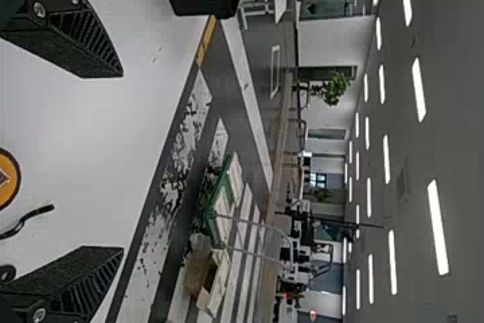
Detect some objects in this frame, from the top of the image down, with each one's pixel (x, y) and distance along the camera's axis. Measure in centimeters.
- green potted plant: [331, 90]; 854.7 cm
- green potted plant: [324, 195]; 1328.2 cm

